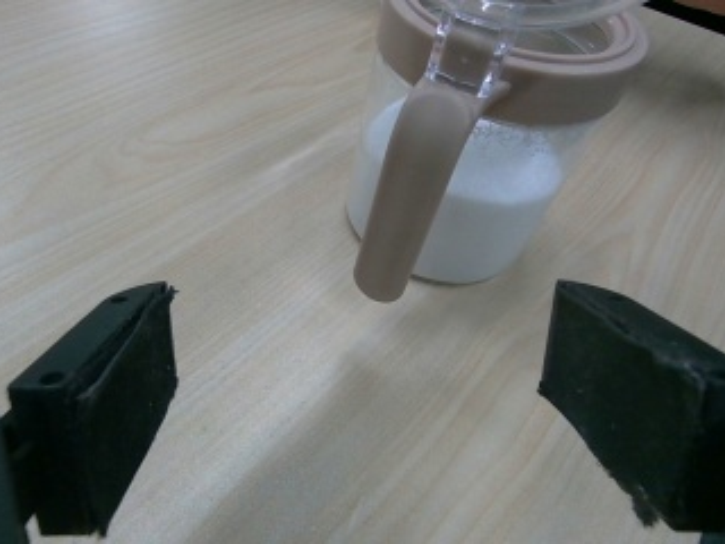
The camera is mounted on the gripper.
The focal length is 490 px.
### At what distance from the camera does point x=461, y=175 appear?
Around 15.8 centimeters

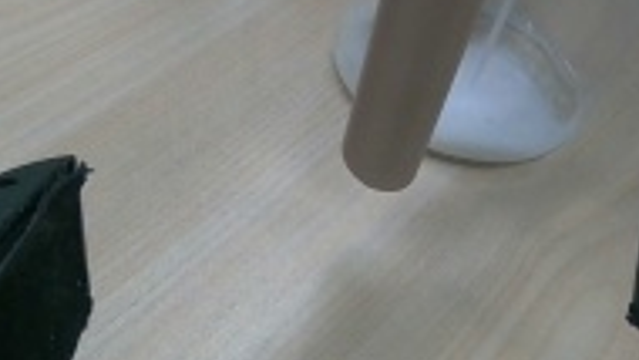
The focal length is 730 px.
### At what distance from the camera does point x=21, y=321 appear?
Around 7.9 centimeters

